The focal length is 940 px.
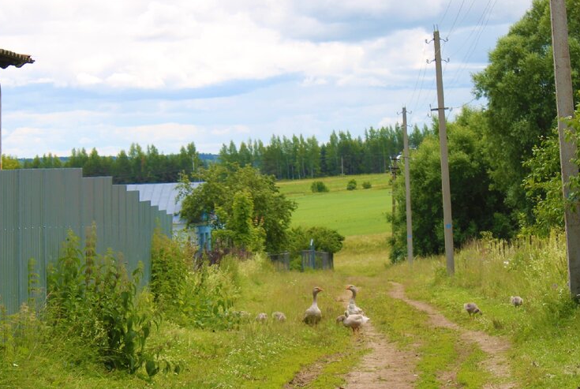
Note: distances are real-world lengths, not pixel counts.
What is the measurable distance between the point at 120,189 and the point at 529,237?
49.3ft

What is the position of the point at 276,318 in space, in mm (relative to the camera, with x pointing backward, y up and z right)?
(-18563, -2451, -265)

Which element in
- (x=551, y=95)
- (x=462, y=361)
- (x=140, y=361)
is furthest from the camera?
(x=551, y=95)

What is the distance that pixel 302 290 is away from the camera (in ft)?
87.6

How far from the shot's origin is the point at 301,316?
20402 mm

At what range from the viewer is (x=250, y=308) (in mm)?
21541

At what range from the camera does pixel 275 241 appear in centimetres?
5424

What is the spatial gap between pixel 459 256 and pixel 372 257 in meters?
36.4

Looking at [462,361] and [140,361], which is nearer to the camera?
[140,361]

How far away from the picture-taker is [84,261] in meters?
13.0

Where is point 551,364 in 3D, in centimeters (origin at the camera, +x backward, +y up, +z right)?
(-1261, -229, 351)

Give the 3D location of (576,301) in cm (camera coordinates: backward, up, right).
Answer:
(-1658, -188, 505)

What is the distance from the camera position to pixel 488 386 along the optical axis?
39.8 ft

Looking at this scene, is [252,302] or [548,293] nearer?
[548,293]

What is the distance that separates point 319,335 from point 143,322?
5337 millimetres

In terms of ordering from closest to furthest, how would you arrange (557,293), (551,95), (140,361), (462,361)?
(140,361) < (462,361) < (557,293) < (551,95)

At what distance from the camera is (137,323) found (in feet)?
40.5

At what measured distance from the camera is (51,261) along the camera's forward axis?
12562 millimetres

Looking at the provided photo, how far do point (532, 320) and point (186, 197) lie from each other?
34681 mm

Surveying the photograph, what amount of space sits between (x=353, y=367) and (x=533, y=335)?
3.40 meters

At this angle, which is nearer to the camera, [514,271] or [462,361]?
[462,361]

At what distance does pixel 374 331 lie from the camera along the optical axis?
1932cm

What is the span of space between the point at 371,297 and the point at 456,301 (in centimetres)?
404
